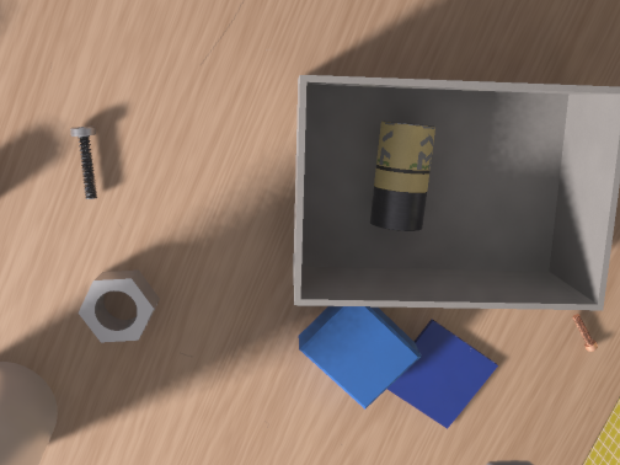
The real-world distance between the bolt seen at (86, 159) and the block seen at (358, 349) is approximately 0.162m.
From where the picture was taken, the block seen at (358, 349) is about 0.338m away.
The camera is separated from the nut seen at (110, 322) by 0.346m.
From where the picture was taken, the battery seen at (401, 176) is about 0.316m away.
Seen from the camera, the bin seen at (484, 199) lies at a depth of 0.345m.
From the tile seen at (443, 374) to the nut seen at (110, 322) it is 0.177m.
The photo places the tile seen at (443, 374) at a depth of 0.363m.
